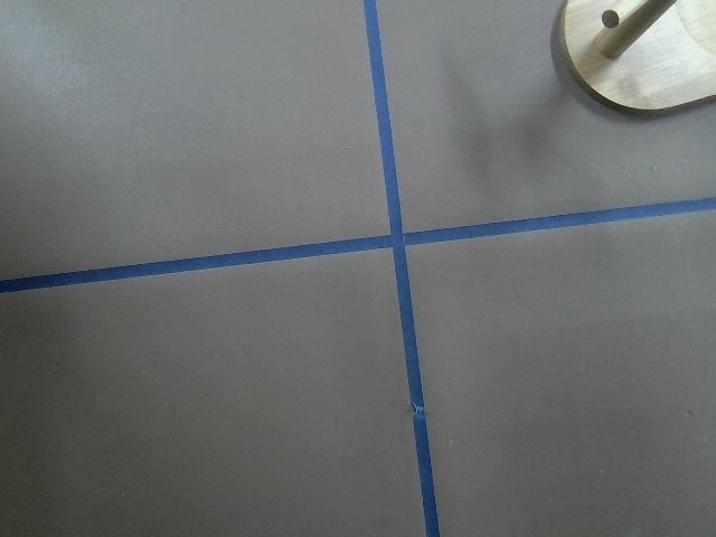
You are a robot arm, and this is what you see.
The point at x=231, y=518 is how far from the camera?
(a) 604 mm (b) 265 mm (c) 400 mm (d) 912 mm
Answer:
c
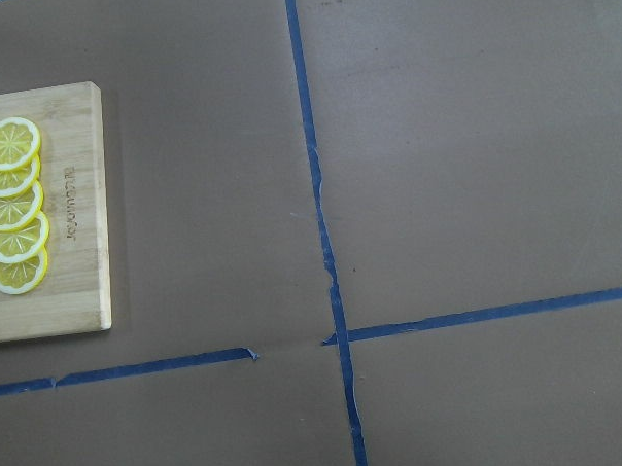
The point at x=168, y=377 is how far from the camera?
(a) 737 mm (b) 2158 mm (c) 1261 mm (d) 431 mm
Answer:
d
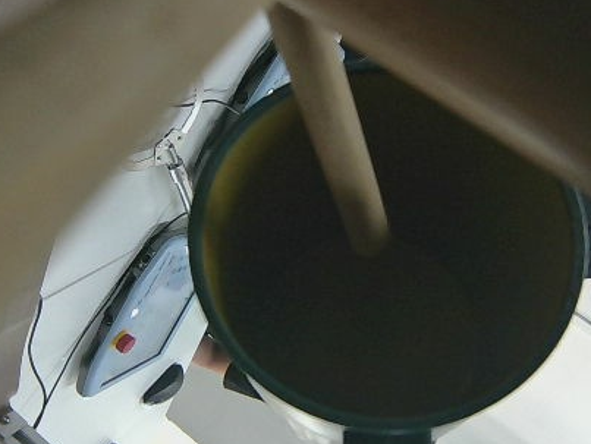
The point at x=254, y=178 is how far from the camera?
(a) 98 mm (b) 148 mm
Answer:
b
